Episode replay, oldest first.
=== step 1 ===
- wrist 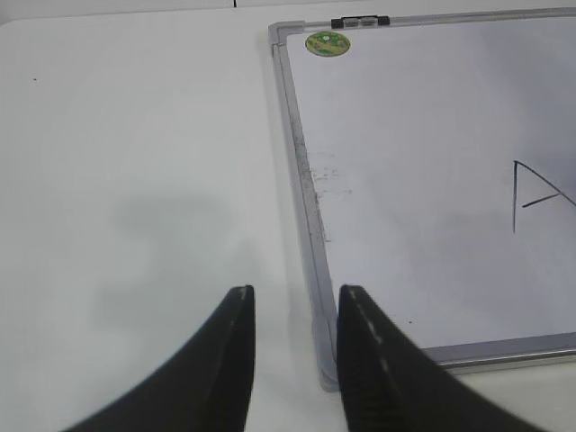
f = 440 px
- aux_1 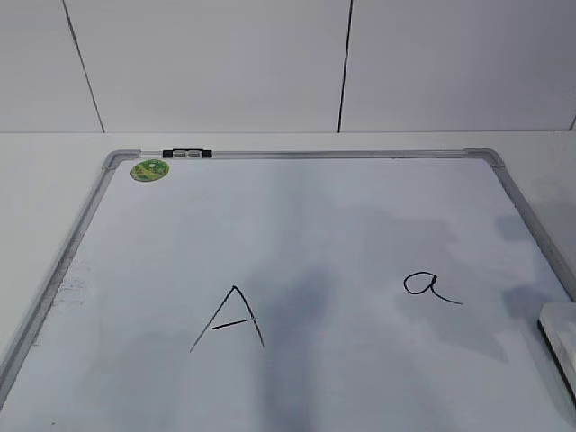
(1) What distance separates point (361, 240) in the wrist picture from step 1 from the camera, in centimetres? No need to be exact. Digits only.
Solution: 36
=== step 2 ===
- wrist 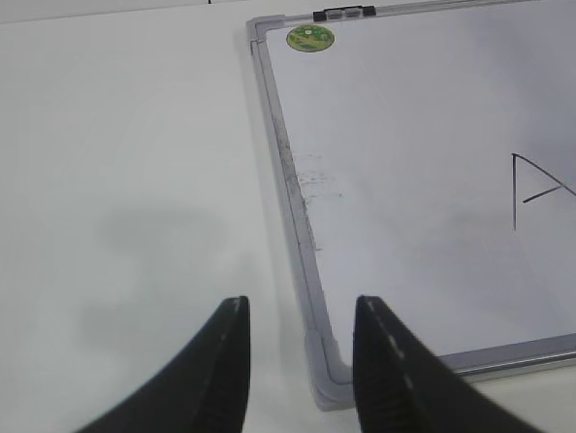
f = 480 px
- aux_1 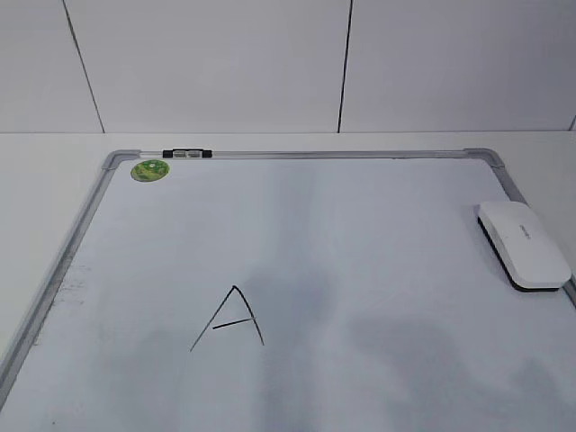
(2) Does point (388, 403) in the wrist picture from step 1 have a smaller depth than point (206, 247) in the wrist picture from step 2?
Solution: Yes.
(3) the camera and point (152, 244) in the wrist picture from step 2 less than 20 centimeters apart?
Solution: No.
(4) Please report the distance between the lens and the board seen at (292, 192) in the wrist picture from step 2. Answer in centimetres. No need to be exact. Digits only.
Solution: 40
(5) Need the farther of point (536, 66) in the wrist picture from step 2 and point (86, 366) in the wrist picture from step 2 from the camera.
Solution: point (536, 66) in the wrist picture from step 2
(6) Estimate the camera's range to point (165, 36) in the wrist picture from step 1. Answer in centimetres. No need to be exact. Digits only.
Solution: 57
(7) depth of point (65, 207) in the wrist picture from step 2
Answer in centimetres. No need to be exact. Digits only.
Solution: 41
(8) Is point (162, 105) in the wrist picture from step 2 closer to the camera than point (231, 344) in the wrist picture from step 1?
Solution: No.
